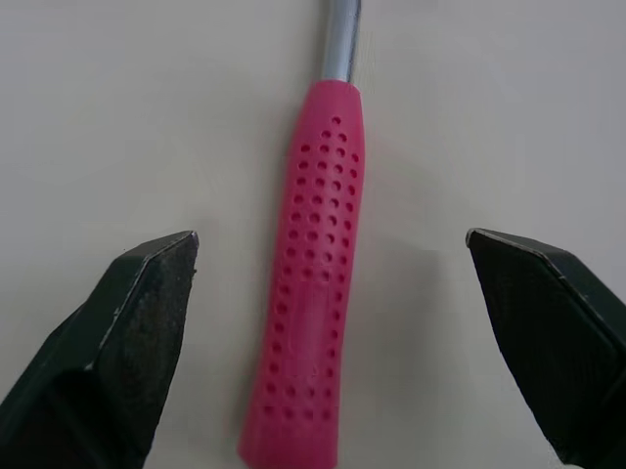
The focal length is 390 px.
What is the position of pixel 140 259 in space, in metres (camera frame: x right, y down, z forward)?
(-0.031, 0.005, 0.069)

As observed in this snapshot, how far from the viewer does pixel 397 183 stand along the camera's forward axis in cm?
11.6

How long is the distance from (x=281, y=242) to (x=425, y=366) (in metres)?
0.052

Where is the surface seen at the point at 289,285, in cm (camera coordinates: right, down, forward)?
(-0.6, 1.3, 10.0)

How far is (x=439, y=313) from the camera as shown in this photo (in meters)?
0.107

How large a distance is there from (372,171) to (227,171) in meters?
0.043

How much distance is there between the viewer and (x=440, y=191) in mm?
116

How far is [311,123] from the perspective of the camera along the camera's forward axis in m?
0.108

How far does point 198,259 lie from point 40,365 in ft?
0.185

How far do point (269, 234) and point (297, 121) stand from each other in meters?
0.034

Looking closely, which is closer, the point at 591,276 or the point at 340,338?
the point at 591,276

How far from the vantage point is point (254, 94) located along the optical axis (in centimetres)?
11.9

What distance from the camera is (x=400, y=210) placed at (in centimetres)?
11.5

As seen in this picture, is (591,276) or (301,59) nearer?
(591,276)

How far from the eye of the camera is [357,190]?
0.350 feet

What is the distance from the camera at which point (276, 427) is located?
0.301 ft

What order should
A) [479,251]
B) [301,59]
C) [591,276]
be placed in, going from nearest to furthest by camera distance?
1. [591,276]
2. [479,251]
3. [301,59]

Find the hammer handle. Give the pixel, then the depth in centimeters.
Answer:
[314,314], 9.8 centimeters
